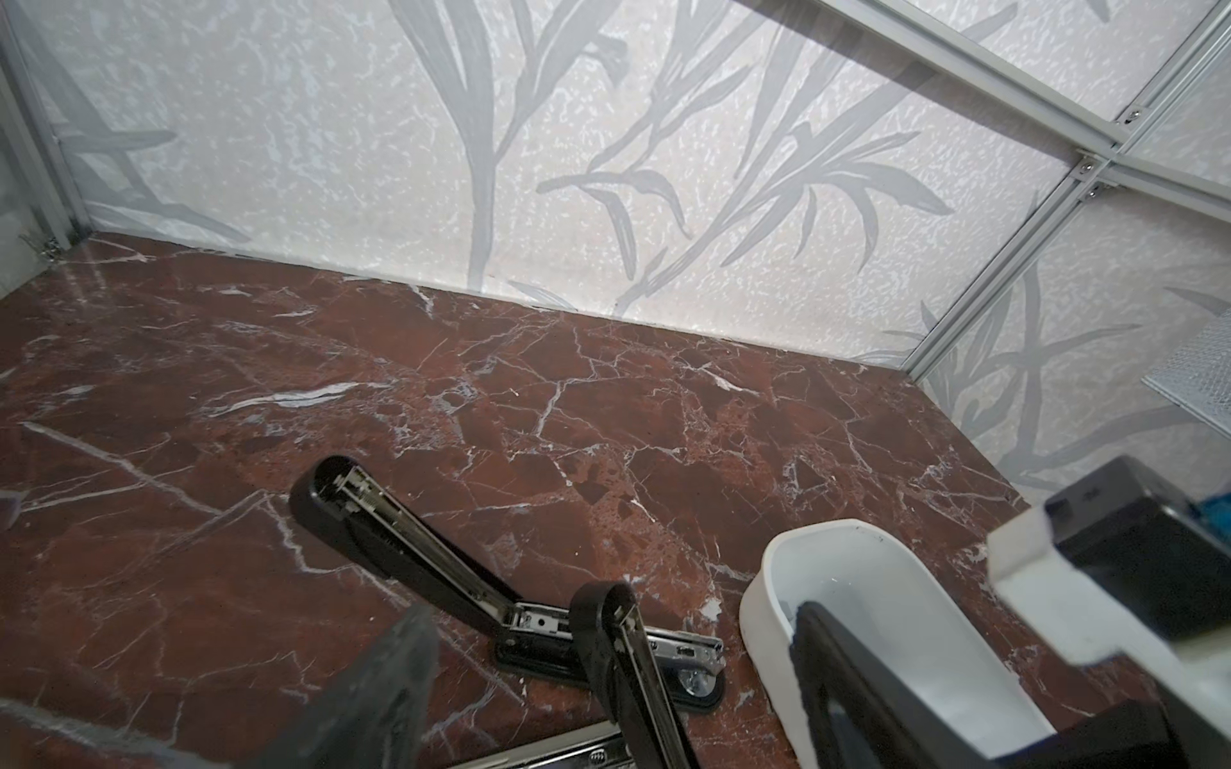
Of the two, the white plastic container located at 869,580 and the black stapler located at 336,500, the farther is the white plastic container.
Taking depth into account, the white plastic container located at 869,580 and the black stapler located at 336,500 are forty-two centimetres apart.
